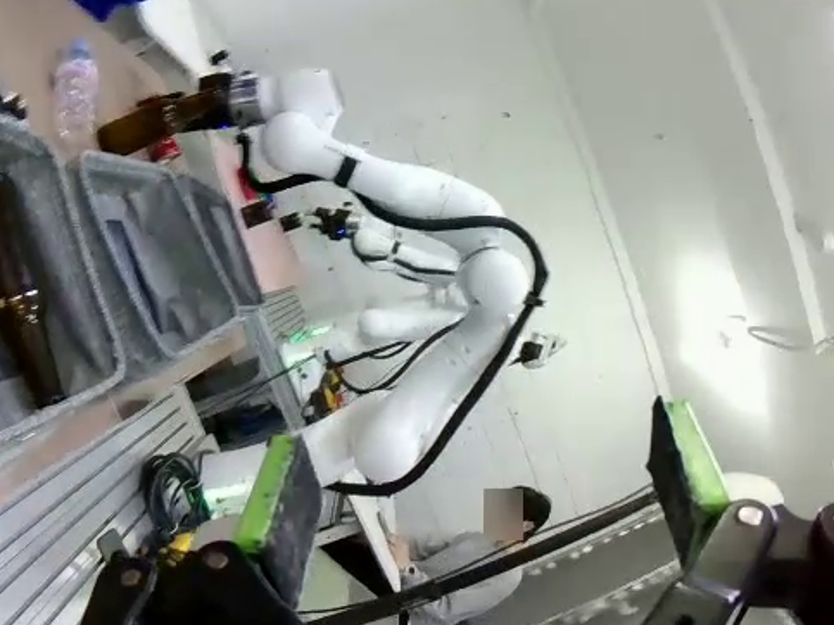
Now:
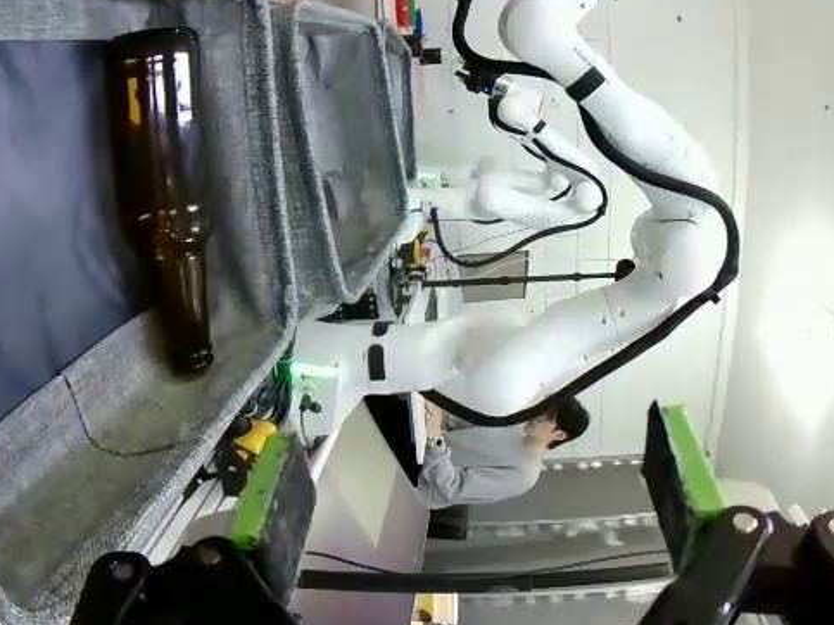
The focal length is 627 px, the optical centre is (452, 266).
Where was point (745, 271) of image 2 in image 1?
[653, 316]
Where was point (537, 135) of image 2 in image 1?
[397, 255]
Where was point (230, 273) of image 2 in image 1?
[77, 348]
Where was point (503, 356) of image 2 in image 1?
[380, 427]
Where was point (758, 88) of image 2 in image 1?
[599, 148]
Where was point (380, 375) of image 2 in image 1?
hidden
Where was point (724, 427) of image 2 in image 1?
hidden
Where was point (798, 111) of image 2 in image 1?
[638, 152]
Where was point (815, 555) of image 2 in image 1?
on the gripper
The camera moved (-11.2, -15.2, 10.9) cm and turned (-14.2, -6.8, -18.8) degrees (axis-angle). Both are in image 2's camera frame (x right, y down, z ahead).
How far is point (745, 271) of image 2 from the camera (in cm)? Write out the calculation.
In image 1: (653, 316)
Lens distortion: too large to triangulate
Estimated depth ≈ 336.0 cm
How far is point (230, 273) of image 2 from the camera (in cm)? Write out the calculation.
In image 1: (77, 348)
Lens distortion: too large to triangulate
Estimated depth ≈ 37.7 cm
